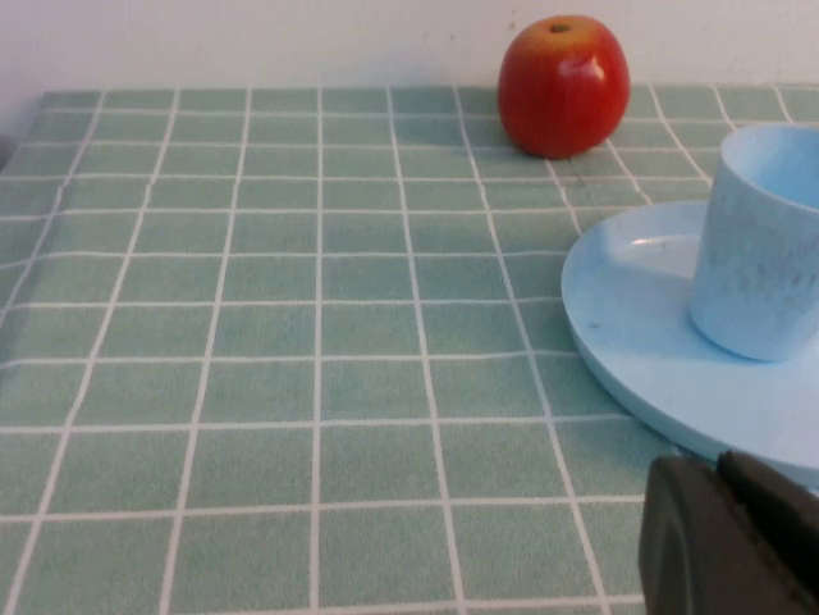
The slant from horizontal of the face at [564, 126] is 80°.
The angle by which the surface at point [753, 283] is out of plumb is 9°.
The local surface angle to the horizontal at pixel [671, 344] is 1°.
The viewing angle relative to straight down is 52°.
